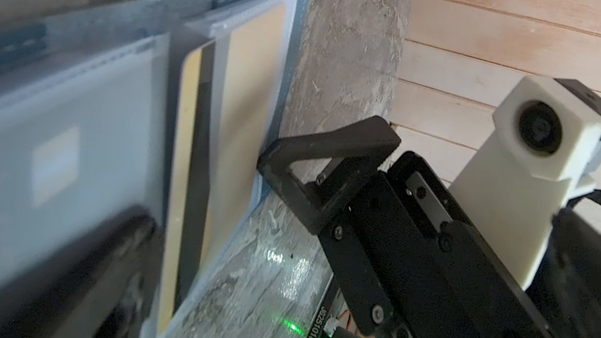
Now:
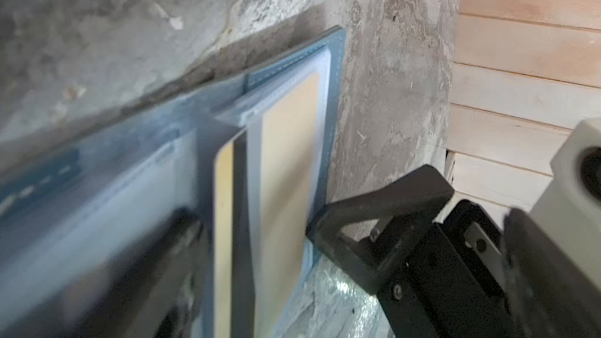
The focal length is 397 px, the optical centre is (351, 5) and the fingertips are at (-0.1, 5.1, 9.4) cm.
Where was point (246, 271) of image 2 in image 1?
[202, 179]
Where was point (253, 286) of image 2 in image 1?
[208, 196]
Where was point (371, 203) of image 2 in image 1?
[322, 142]
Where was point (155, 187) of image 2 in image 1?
[126, 73]
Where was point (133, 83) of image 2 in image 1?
out of view
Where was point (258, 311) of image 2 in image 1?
[209, 224]
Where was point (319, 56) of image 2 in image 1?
out of view
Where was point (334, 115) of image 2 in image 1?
[294, 56]
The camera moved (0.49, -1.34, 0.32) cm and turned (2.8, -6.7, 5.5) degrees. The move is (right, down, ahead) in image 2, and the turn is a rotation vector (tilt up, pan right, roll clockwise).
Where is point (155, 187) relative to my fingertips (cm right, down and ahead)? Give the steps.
Match in image 1: (126, 73)
Lens distortion: small, but non-square pixels can throw off triangulation
Estimated depth ~ 8.0 cm
Right of the camera ~ -4.0 cm
Down from the camera ~ 3.4 cm
From the fingertips = (right, down, depth) - fingertips = (-4.0, 3.4, 8.0) - (-0.1, 5.1, 9.4) = (-3.9, -1.7, -1.4) cm
Between the fingers? no
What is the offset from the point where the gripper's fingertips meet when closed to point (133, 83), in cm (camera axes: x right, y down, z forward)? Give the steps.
Match in image 1: out of view, so can't triangulate
Estimated depth ~ 8.7 cm
Right of the camera = (x - centre x) * depth / focal length = (133 - 351) * 8.7 / 397 = -4.8 cm
Down from the camera = (y - centre y) * depth / focal length = (83 - 5) * 8.7 / 397 = 1.7 cm
From the fingertips = (right, down, depth) - fingertips = (-4.8, 1.7, 8.7) - (-0.1, 5.1, 9.4) = (-4.7, -3.4, -0.7) cm
Between the fingers? no
